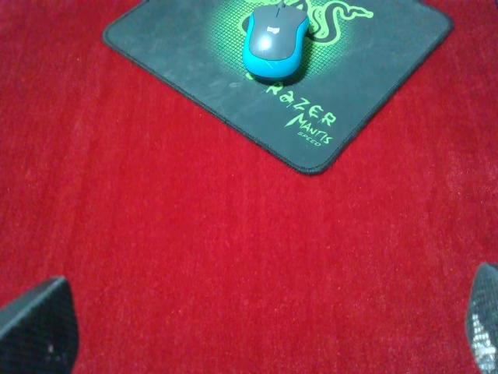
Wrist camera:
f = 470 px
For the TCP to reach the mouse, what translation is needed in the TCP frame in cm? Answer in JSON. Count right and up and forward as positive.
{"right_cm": 1.5, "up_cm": 2.4, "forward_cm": 33.7}
